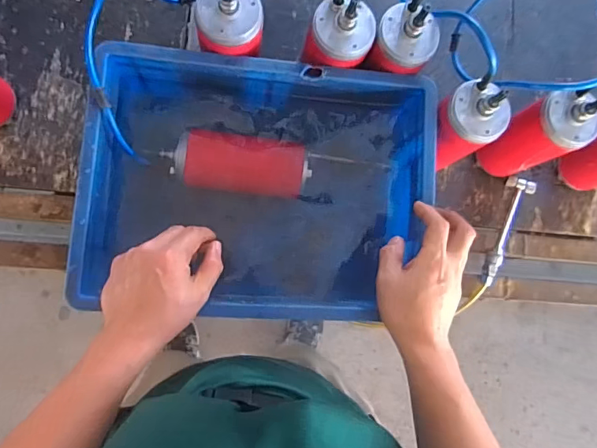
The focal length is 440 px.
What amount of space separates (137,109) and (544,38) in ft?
2.141

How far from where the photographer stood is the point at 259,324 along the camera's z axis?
1357 mm

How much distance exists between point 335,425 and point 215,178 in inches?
13.21

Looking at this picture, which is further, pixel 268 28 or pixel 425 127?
pixel 268 28

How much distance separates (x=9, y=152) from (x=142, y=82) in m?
0.221

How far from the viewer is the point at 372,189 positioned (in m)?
0.580

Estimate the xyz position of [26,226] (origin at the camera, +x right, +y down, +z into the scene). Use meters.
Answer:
(-0.819, 0.006, 1.320)

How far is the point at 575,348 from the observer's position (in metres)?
1.440

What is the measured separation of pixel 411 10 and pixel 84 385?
0.509m

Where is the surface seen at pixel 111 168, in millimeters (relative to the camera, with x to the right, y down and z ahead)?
(-223, -67, 525)

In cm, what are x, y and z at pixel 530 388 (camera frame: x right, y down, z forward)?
(75.6, 53.6, 143.1)

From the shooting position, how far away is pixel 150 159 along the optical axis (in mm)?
567

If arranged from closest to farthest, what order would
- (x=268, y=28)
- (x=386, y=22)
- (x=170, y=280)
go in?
(x=170, y=280) → (x=386, y=22) → (x=268, y=28)

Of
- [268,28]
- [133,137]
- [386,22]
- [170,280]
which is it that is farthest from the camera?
[268,28]

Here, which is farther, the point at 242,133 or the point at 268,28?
the point at 268,28

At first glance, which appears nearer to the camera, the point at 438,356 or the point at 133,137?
the point at 438,356

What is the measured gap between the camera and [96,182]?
1.593 feet

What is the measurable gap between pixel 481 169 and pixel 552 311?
99.2cm

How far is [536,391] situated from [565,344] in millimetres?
180

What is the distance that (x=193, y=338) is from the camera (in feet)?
4.252

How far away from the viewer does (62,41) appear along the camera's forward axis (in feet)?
2.044

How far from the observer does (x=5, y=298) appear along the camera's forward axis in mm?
1260

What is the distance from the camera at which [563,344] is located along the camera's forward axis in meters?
1.437
